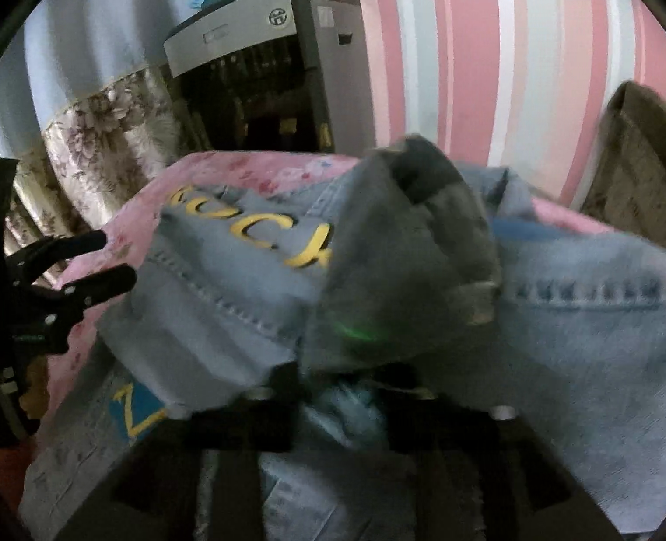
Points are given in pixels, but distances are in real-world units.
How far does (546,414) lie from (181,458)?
0.484 ft

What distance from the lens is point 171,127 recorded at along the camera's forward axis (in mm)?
564

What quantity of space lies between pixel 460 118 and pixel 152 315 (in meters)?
0.743

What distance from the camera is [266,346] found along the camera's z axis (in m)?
0.142

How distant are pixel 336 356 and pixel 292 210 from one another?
13.8cm

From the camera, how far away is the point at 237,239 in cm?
16.5

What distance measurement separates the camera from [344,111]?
1.665 ft

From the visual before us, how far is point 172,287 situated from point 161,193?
28.0cm

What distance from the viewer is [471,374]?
0.353ft

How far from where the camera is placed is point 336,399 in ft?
0.335

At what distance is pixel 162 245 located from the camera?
19.0 cm

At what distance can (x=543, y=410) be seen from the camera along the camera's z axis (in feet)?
0.282

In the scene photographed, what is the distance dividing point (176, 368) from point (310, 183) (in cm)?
22.6

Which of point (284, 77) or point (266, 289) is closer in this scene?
point (266, 289)

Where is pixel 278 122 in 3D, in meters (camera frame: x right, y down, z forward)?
(-0.117, -0.312, 0.499)

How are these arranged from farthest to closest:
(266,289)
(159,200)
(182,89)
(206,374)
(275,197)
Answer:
(182,89) → (159,200) → (275,197) → (266,289) → (206,374)

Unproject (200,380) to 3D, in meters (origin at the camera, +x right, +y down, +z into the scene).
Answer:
(-0.072, 0.059, 0.124)

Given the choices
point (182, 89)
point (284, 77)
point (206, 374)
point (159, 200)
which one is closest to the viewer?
point (206, 374)

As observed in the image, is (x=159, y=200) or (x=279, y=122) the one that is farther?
(x=279, y=122)

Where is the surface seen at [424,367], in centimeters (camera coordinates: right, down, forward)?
(4.3, 4.6, 11.6)

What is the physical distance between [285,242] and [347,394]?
105mm

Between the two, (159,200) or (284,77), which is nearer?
(159,200)

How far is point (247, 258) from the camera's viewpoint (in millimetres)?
160
